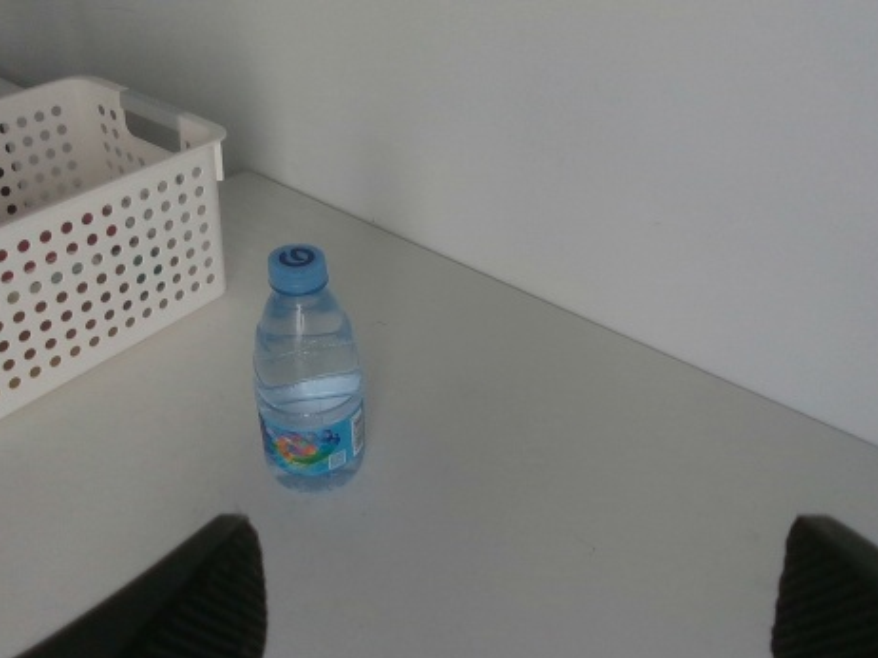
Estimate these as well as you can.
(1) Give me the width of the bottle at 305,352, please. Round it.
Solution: 6 centimetres
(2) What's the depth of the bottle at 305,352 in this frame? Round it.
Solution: 50 centimetres
